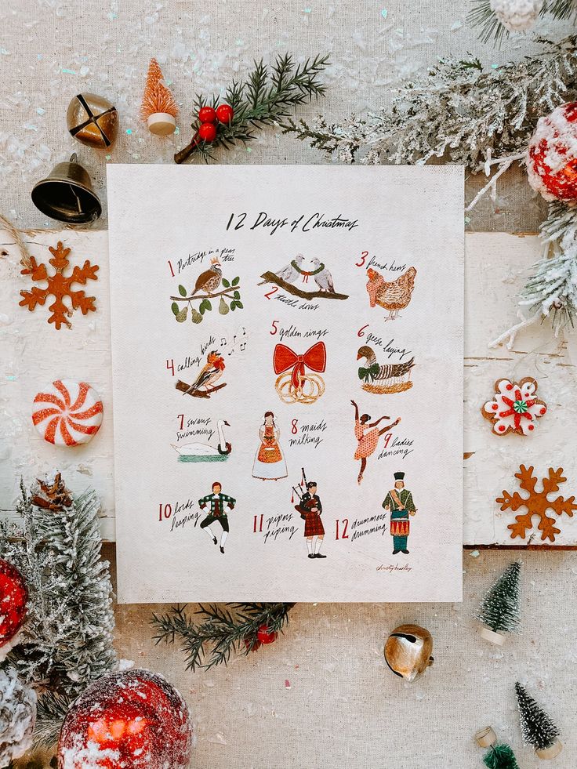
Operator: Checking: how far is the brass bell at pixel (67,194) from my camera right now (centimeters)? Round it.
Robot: 41
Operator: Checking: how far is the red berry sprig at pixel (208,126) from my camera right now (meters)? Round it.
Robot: 0.41
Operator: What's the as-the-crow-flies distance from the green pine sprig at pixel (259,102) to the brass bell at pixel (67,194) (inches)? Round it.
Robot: 5
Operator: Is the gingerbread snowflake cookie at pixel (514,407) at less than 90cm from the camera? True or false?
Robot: true
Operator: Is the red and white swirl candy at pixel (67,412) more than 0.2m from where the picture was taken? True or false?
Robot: true
